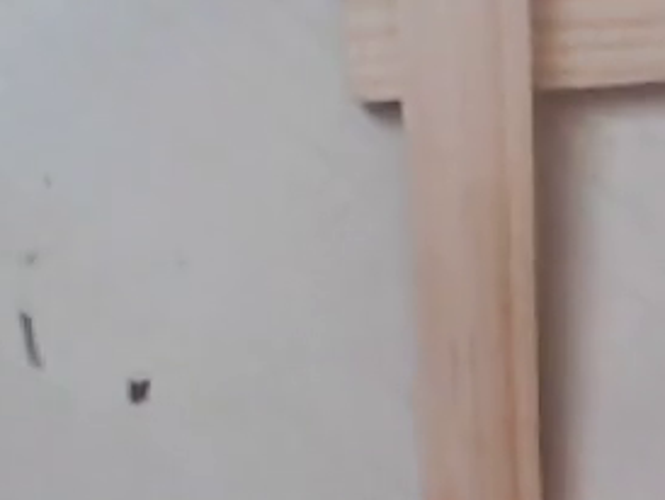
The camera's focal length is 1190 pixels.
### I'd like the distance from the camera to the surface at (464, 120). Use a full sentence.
Looking through the camera, the surface at (464, 120) is about 6.5 in away.

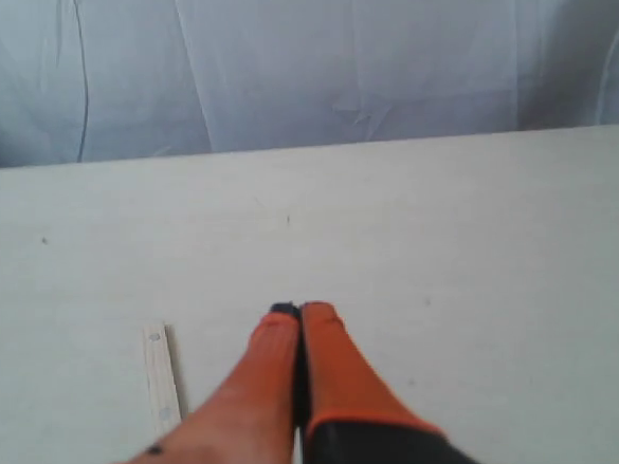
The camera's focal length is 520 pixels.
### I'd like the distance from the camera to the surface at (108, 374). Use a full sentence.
Looking through the camera, the surface at (108, 374) is about 15.8 in away.

